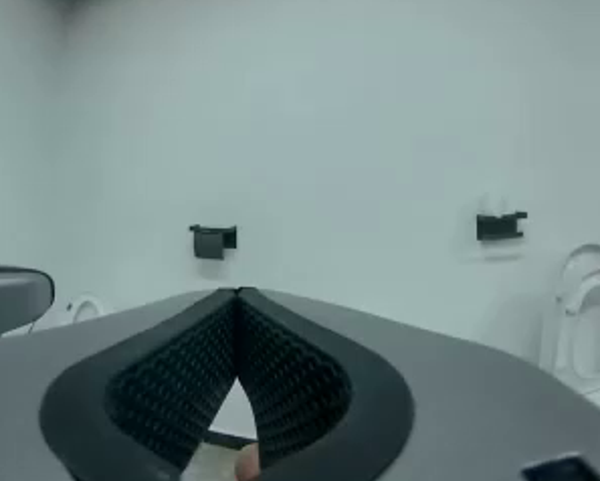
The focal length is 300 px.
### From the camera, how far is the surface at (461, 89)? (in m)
1.07 meters

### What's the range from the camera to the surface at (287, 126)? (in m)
1.18 meters

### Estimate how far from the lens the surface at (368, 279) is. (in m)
1.23 meters

